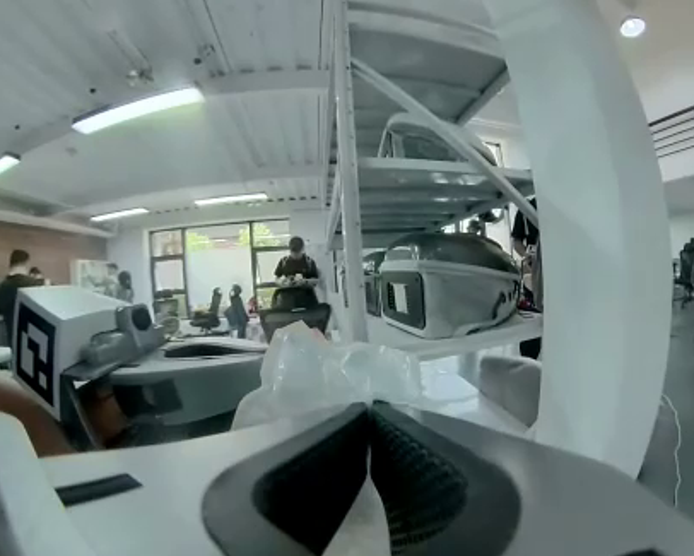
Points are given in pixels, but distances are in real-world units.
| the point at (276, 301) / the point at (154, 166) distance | 2.8m |
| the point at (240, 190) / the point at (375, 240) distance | 2.9m |
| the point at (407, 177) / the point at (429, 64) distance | 0.4m |
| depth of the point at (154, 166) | 2.8m |
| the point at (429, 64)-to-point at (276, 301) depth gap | 1.1m |
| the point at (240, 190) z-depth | 3.6m |
